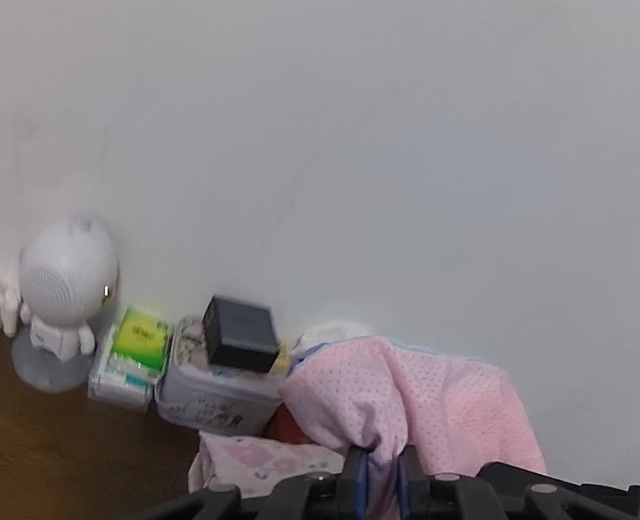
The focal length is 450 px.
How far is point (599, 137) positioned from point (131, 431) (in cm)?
46.8

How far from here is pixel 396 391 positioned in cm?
16.6

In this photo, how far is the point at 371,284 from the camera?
1.315 ft

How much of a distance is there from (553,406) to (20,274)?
24.26 inches

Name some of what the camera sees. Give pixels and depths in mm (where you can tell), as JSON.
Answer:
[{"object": "green tissue pack", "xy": [132, 355], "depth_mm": 317}, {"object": "black cube", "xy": [240, 334], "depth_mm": 328}, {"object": "pink garment", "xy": [442, 397]}, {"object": "pale box", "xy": [214, 397], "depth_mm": 319}, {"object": "white wall", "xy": [442, 127], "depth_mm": 338}, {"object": "white robot toy", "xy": [63, 301], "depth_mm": 279}]

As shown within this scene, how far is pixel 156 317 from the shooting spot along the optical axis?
0.363 meters

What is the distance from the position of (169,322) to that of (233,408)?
96 millimetres

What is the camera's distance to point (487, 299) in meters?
0.422

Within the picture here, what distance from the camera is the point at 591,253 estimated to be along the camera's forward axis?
0.407 metres

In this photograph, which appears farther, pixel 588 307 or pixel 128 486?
pixel 588 307

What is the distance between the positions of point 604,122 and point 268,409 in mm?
390

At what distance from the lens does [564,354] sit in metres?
0.472

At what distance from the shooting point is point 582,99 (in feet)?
1.078

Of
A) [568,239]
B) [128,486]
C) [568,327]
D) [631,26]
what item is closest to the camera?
[128,486]

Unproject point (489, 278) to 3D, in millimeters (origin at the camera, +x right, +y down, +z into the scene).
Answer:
(164, 14, 411)

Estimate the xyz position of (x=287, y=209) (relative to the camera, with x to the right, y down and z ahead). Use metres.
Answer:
(-0.026, -0.041, 0.359)

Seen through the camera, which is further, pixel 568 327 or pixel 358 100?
pixel 568 327

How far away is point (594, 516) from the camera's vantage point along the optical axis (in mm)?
66
